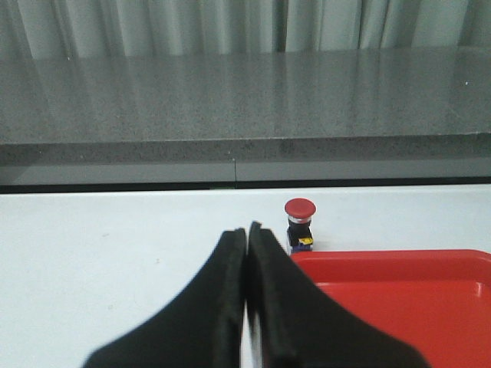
Before the grasp: does the red button at (297, 207) fit within a 2.2 centimeters grip aperture? Answer yes or no. no
How far from the camera would you say the red button at (297, 207) is in centimeters? Round it. Number only. 47
Camera-to-red tray at (425, 297) range in centimeters? Round it. Number only. 43
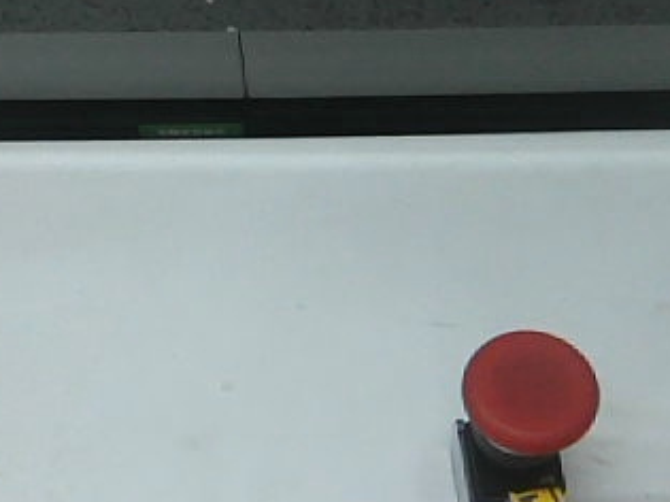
How far from the camera would you say the red button at (532, 396) is in centimeters? Round it. Number only. 28
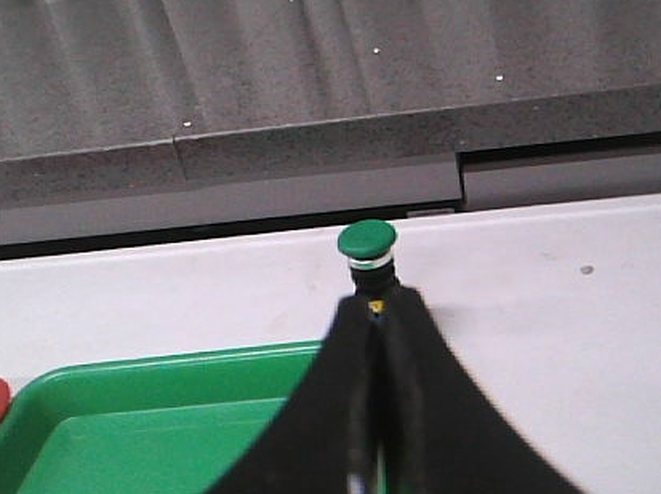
How far from the camera would you say the green button at (368, 239) is in centimeters? Round it. Number only. 48
